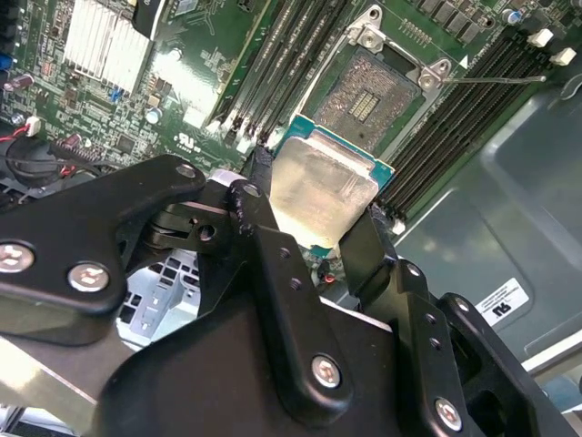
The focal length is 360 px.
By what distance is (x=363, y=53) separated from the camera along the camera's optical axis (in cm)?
22.1

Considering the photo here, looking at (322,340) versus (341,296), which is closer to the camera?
(322,340)

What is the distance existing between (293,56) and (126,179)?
169mm

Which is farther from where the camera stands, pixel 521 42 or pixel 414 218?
pixel 414 218

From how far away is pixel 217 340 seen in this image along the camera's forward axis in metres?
0.065

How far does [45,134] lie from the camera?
0.261 metres

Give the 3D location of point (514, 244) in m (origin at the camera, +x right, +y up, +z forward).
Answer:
(0.127, -0.016, 0.202)

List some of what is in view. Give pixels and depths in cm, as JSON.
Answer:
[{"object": "cpu", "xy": [320, 190], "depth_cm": 14.2}]

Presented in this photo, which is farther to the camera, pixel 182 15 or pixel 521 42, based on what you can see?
pixel 521 42

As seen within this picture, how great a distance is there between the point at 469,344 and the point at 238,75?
18.4 cm

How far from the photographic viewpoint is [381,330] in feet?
0.297

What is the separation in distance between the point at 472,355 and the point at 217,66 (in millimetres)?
212

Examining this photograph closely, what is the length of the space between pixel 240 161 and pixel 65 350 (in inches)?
8.73

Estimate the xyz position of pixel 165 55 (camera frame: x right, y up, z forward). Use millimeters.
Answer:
(-78, 103, 228)

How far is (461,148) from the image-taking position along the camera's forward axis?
25.5 centimetres

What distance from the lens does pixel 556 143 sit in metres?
0.209

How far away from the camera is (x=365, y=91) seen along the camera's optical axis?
0.770 ft

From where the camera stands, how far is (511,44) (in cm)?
21.6
